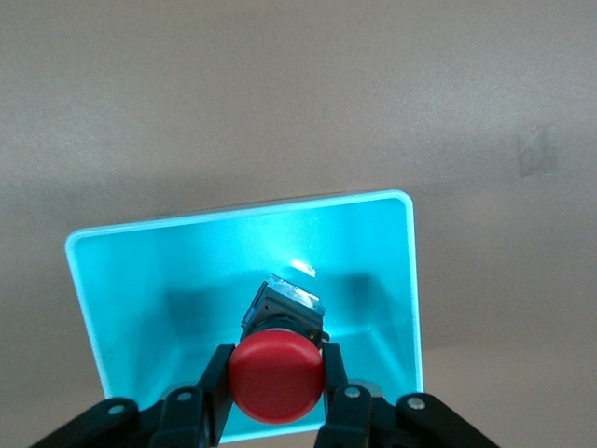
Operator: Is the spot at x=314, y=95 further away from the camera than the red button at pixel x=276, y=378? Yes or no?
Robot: Yes.
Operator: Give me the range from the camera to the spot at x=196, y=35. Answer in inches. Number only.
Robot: 8
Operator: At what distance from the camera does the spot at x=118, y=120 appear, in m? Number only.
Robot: 0.20
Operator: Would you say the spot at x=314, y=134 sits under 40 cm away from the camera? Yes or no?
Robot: Yes.
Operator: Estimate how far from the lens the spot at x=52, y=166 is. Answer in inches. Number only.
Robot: 8
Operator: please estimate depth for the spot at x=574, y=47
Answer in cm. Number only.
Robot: 21
